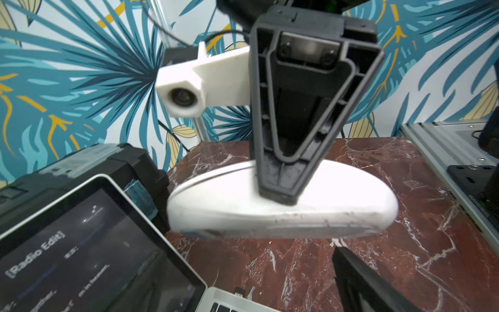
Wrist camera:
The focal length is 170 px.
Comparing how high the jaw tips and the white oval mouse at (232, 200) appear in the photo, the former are lower.
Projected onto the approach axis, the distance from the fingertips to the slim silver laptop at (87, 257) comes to 4.5 cm.
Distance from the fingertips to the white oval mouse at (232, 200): 4.3 cm.
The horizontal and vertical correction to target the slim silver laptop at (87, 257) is 15.4 cm to the left and 6.8 cm down.
